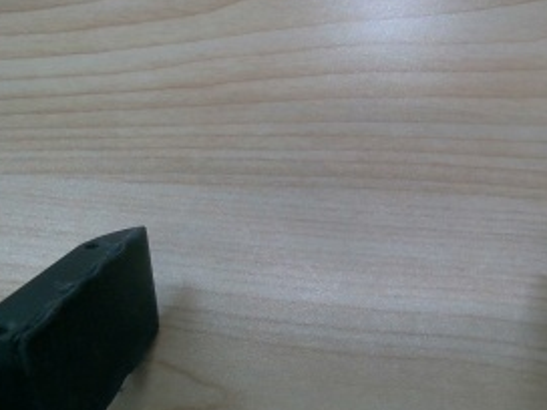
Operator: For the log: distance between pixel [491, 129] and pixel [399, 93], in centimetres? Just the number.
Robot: 2.8
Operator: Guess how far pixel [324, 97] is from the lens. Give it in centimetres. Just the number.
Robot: 12.7
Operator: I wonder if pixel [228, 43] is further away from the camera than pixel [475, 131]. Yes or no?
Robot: yes
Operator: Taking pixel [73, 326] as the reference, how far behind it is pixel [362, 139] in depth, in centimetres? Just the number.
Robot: 5.4
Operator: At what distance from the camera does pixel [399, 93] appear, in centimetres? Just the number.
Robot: 12.5
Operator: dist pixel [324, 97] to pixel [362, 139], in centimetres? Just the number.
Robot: 1.8
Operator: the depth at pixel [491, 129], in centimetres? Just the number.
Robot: 11.6
